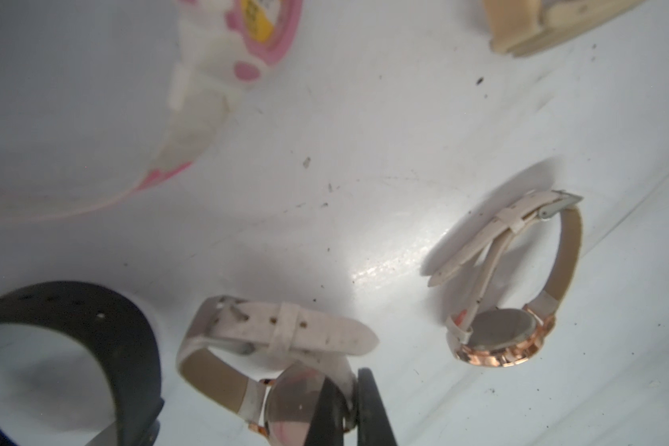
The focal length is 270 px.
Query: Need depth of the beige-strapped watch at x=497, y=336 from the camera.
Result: Around 0.100 m
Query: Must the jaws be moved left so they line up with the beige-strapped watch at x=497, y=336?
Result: No
